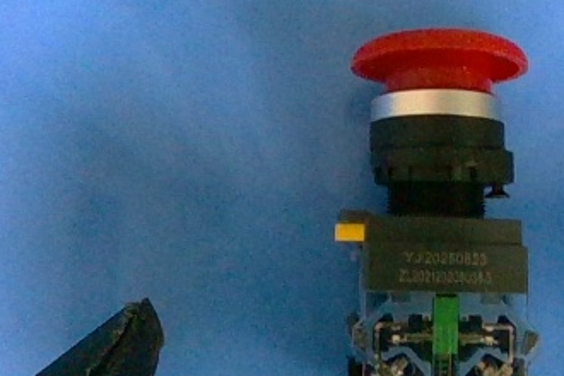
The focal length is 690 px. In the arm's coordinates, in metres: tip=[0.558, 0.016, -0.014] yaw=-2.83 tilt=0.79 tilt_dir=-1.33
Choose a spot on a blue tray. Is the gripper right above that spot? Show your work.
Blue tray: pixel (24, 171)
Spot straight below the gripper: (399, 317)
Offset right in the image ≈ -0.085 m
Offset up in the image ≈ 0.033 m
Image right, in the arm's axes = (cos(yaw), sin(yaw)) = (cos(-2.83), sin(-2.83)) = (-0.952, -0.307)
Image up, in the arm's axes = (-sin(yaw), cos(yaw)) = (0.307, -0.952)
Move = offset right * image right + offset up * image up = -0.085 * (-0.952, -0.307) + 0.033 * (0.307, -0.952) = (0.091, -0.005) m
Goal = tip + move = (0.558, 0.016) + (0.091, -0.005) = (0.649, 0.011) m
Length of the move = sqrt(0.091^2 + (-0.005)^2) = 0.091 m
Lined up (within 0.02 m)? 0.091 >= 0.02, so no
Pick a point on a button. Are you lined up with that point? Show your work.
Button: pixel (438, 240)
Spot straight below the gripper: (399, 317)
Offset right in the image ≈ 0.007 m
Offset up in the image ≈ 0.014 m
Image right, in the arm's axes = (cos(yaw), sin(yaw)) = (cos(-2.83), sin(-2.83)) = (-0.952, -0.307)
Image up, in the arm's axes = (-sin(yaw), cos(yaw)) = (0.307, -0.952)
Move = offset right * image right + offset up * image up = 0.007 * (-0.952, -0.307) + 0.014 * (0.307, -0.952) = (-0.002, -0.015) m
Goal = tip + move = (0.558, 0.016) + (-0.002, -0.015) = (0.556, 0.001) m
Length of the move = sqrt((-0.002)^2 + (-0.015)^2) = 0.015 m
Lined up (within 0.02 m)? 0.015 < 0.02, so yes
